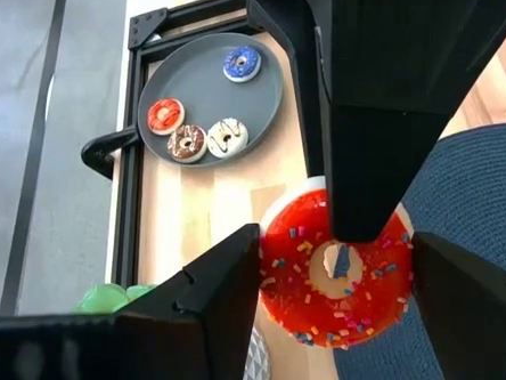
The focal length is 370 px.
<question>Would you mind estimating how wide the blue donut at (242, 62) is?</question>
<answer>5.0cm</answer>
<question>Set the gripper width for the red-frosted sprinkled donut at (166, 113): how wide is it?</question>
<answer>4.9cm</answer>
